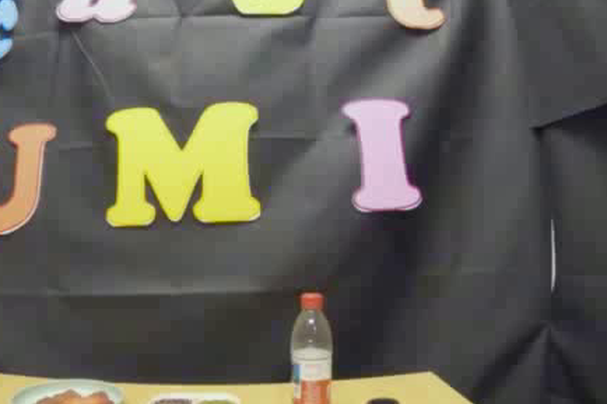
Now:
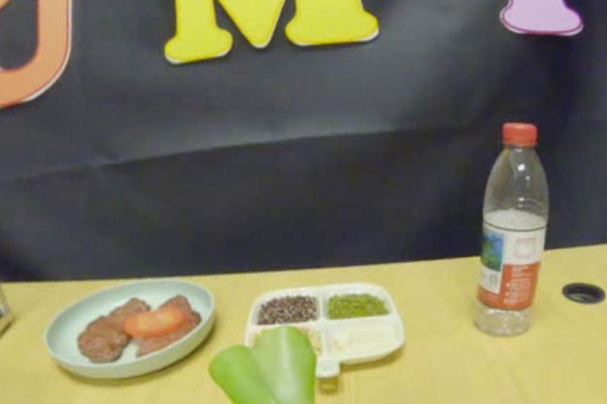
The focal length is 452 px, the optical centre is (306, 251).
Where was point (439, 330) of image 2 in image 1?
out of view
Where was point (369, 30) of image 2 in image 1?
[254, 212]
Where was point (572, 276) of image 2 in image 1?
[380, 393]
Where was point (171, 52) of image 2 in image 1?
[111, 217]
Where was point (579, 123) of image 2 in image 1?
[420, 279]
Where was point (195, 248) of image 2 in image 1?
[115, 364]
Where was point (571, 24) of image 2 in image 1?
[411, 199]
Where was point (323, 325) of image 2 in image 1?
out of view
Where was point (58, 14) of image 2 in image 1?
[31, 166]
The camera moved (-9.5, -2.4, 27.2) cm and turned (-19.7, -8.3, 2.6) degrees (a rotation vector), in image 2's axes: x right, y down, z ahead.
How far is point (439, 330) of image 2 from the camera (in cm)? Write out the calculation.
In image 1: out of view, so can't triangulate
Estimated depth ≈ 45.1 cm
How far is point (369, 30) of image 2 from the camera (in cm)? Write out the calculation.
In image 1: (254, 212)
Lens distortion: too large to triangulate
Estimated depth ≈ 64.1 cm
